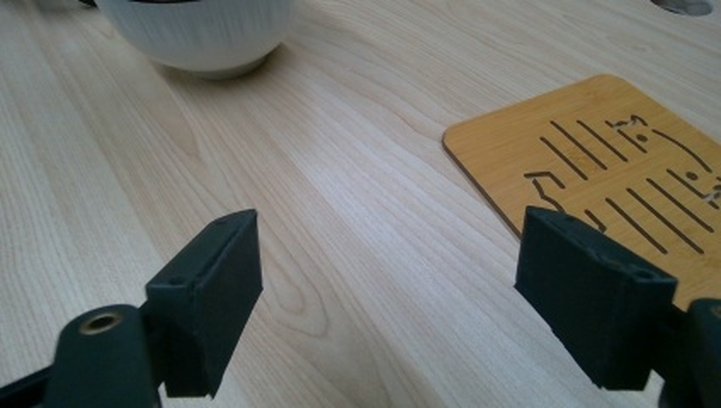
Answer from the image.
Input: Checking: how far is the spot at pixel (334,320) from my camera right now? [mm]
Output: 148 millimetres.
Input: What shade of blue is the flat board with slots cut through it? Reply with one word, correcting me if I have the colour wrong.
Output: Brown
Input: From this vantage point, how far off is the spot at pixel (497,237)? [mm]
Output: 172 millimetres.
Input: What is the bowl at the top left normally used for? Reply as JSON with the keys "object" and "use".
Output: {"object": "bowl", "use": "holding food"}
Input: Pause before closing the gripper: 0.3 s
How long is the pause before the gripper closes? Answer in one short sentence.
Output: The pause is 0.3 s.
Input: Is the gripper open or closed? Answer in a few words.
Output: The gripper is open.
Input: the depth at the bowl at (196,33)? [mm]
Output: 180 millimetres.
